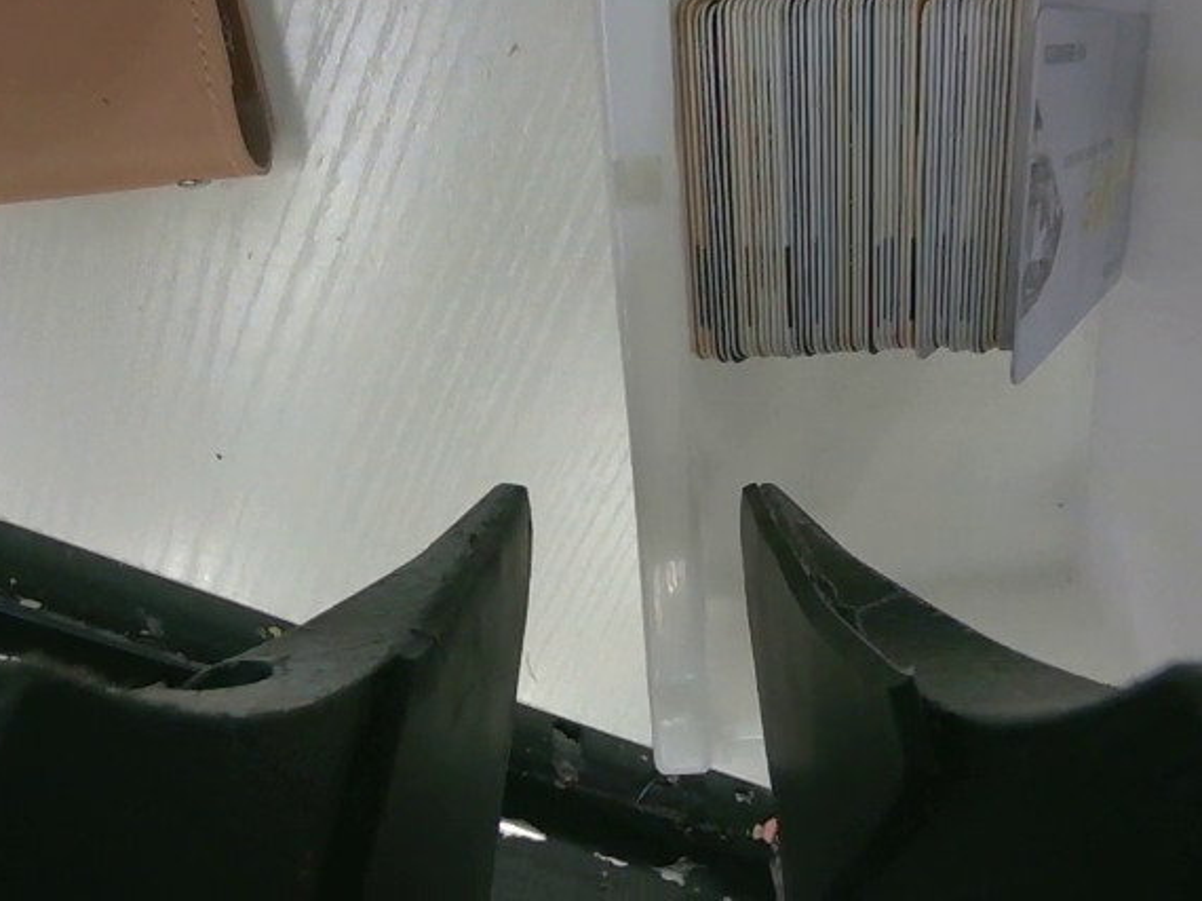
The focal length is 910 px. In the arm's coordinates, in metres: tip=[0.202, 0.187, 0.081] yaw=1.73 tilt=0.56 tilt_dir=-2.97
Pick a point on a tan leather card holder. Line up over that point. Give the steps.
Tan leather card holder: pixel (30, 68)
Spot straight below the gripper: (632, 500)
Offset right in the picture ≈ -0.121 m
Offset up in the picture ≈ 0.068 m
Picture right, in the arm's axes = (cos(yaw), sin(yaw)) = (cos(1.73), sin(1.73)) = (-0.159, 0.987)
Picture up, in the arm's axes = (-sin(yaw), cos(yaw)) = (-0.987, -0.159)
Move = offset right × picture right + offset up × picture up = -0.121 × (-0.159, 0.987) + 0.068 × (-0.987, -0.159) = (-0.048, -0.130) m
Target = tip + move = (0.202, 0.187) + (-0.048, -0.130) = (0.154, 0.057) m
Length of the move = √((-0.048)² + (-0.130)²) = 0.139 m
Already lined up (within 0.02 m)? 0.139 ≥ 0.02, so no
